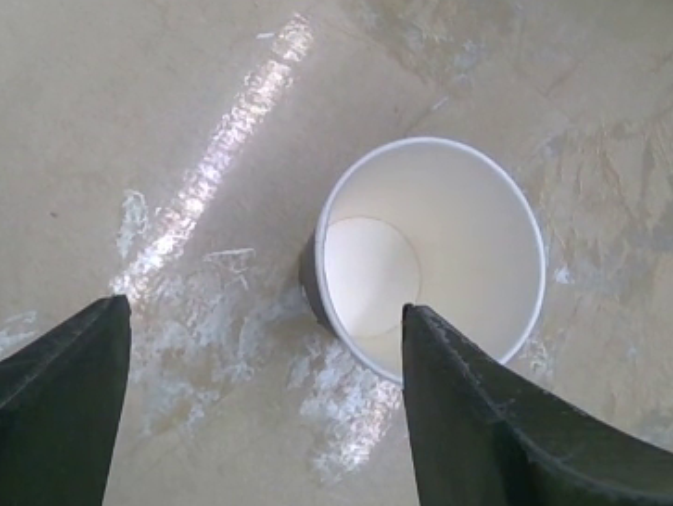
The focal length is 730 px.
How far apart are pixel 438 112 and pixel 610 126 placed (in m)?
0.10

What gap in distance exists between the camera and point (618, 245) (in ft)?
1.32

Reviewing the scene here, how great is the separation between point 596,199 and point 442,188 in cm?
14.1

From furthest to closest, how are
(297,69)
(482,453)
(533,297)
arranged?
1. (297,69)
2. (533,297)
3. (482,453)

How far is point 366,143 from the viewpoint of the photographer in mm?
376

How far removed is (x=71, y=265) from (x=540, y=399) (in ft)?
0.94

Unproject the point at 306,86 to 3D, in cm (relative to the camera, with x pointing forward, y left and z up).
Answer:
(37.2, 1.6, 8.7)

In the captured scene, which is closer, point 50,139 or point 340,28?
point 50,139

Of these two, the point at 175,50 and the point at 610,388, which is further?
the point at 610,388

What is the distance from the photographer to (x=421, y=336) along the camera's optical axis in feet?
0.42

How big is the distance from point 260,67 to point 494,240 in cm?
15.5

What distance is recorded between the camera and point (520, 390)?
0.326 feet

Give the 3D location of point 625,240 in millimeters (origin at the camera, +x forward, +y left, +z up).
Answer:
(402, -158, 8)

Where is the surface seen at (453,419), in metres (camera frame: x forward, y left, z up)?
(0.104, -0.016, -0.023)

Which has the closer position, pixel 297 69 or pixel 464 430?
pixel 464 430

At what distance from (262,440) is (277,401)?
0.063ft

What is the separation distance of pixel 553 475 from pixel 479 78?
35.0 cm

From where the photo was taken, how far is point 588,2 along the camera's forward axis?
16.24 inches

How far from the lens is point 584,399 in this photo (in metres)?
0.39

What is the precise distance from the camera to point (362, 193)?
0.32 metres

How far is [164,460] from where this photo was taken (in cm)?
34.0

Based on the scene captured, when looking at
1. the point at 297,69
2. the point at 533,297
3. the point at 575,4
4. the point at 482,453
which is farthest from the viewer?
the point at 575,4

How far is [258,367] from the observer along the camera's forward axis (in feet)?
1.16
